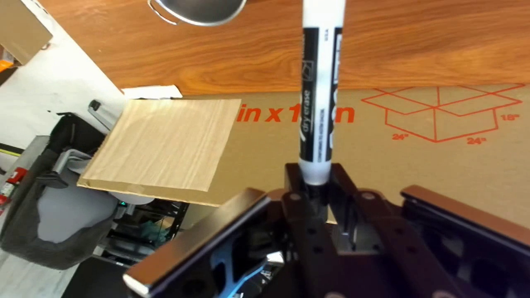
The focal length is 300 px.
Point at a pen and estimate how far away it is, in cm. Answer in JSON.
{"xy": [318, 95], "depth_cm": 13.6}
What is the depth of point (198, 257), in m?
0.09
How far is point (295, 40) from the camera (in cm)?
33.6
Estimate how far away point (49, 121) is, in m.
2.55
